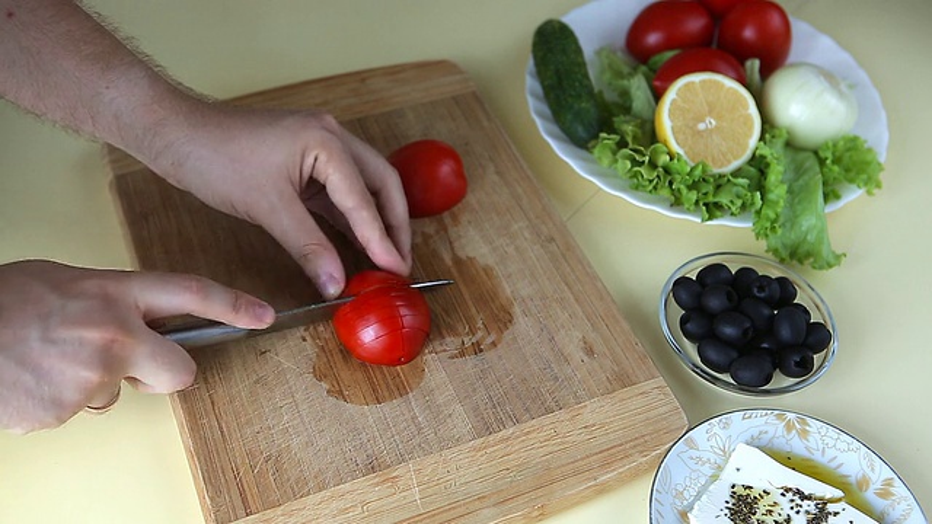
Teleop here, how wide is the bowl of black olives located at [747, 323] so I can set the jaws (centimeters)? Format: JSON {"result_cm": 12}
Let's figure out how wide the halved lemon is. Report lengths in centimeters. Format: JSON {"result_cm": 6}
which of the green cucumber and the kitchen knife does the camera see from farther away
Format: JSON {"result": "green cucumber"}
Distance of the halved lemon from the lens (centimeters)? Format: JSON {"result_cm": 96}
